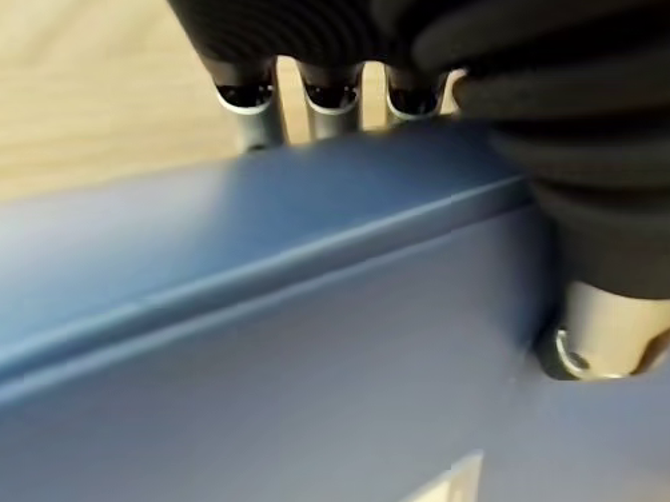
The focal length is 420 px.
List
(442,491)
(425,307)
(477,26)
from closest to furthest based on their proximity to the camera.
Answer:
(477,26) < (425,307) < (442,491)

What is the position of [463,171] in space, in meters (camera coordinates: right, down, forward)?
(0.021, -0.013, 0.070)

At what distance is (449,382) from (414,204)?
0.04m

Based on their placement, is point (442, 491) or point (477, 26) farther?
point (442, 491)

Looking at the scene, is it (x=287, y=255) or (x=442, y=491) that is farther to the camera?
(x=442, y=491)

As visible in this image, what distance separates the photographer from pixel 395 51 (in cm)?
7.4

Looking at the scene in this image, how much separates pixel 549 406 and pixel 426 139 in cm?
7.5

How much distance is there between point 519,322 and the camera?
8.2 centimetres

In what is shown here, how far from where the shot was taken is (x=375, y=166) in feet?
0.24

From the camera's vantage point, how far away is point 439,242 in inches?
2.65

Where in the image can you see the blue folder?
[274,399]

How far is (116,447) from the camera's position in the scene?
0.204 feet

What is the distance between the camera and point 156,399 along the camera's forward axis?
61 mm

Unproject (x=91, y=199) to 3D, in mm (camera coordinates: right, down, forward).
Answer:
(-38, -8, 72)

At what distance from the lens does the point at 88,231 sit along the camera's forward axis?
0.219 ft

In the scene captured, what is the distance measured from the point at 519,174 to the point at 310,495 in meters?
0.07

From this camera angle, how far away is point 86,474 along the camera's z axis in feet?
0.20
